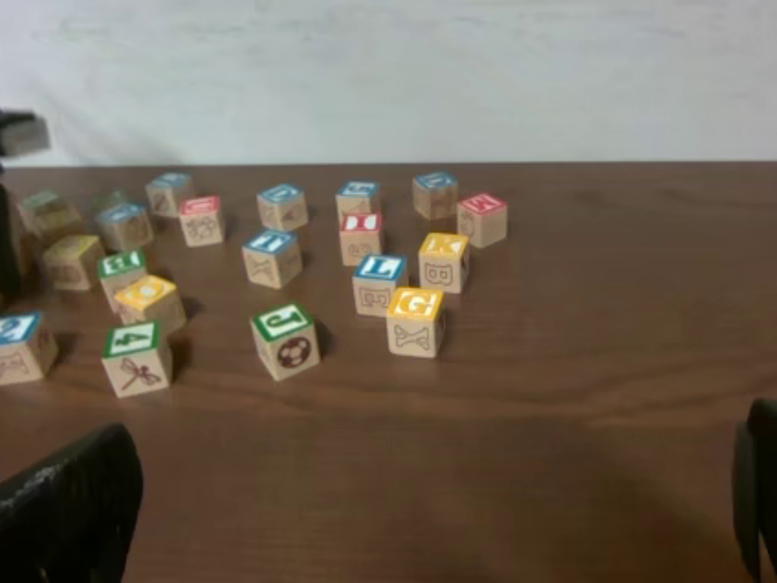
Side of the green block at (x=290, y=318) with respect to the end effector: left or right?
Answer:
Left
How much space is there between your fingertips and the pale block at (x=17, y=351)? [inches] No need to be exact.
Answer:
14 inches
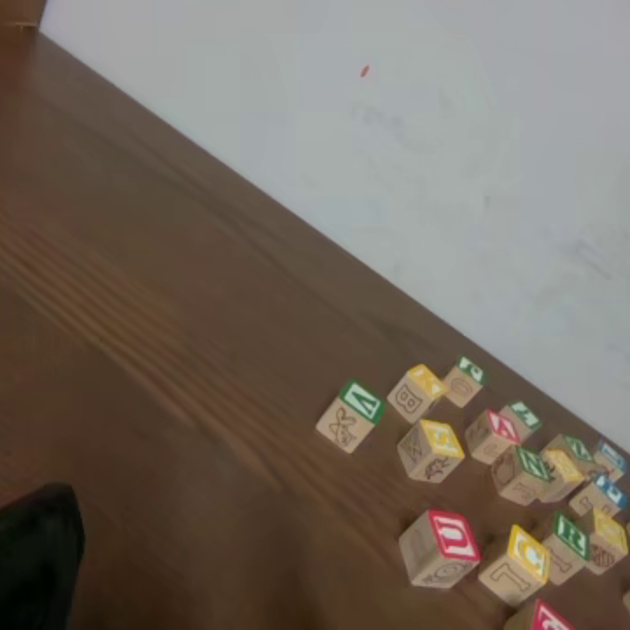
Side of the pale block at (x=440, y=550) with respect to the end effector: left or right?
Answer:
Right
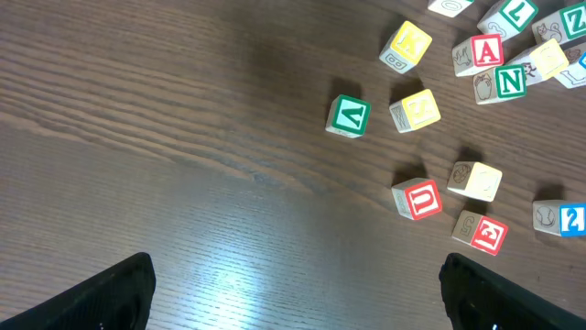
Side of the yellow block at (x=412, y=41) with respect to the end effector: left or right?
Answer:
Right
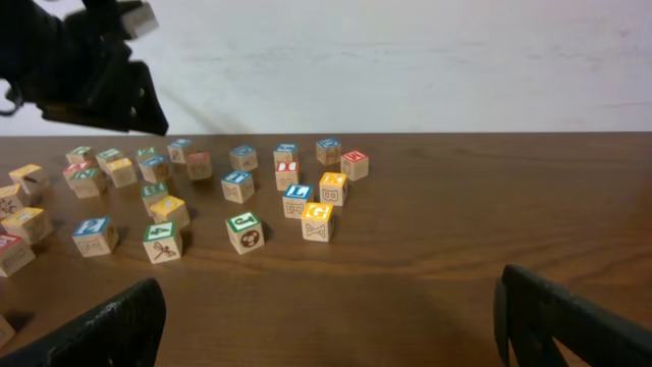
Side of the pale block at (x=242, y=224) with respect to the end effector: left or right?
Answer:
Left
